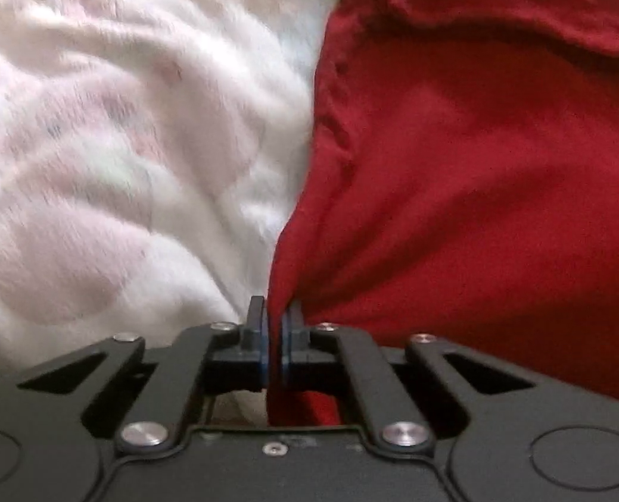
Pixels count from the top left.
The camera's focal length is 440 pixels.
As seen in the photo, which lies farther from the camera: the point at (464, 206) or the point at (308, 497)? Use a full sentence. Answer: Given the point at (464, 206) and the point at (308, 497), the farther one from the lens is the point at (464, 206).
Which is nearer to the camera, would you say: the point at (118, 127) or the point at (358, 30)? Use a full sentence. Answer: In the depth comparison of the point at (118, 127) and the point at (358, 30), the closer one is the point at (118, 127).
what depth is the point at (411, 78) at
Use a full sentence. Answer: From the lens, the point at (411, 78) is about 28.8 cm away.
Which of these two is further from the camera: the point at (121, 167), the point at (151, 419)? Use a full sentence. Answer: Between the point at (121, 167) and the point at (151, 419), the more distant from the lens is the point at (121, 167).
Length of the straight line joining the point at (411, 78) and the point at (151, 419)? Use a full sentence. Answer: The real-world distance between the point at (411, 78) and the point at (151, 419) is approximately 28.2 cm.
